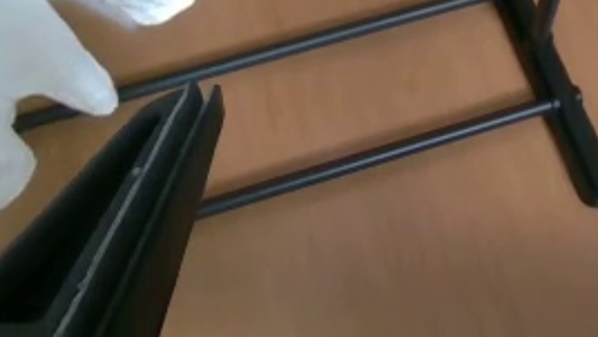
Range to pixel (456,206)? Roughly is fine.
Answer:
approximately 78 cm
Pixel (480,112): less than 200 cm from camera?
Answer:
yes
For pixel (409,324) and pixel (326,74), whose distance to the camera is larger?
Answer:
pixel (326,74)
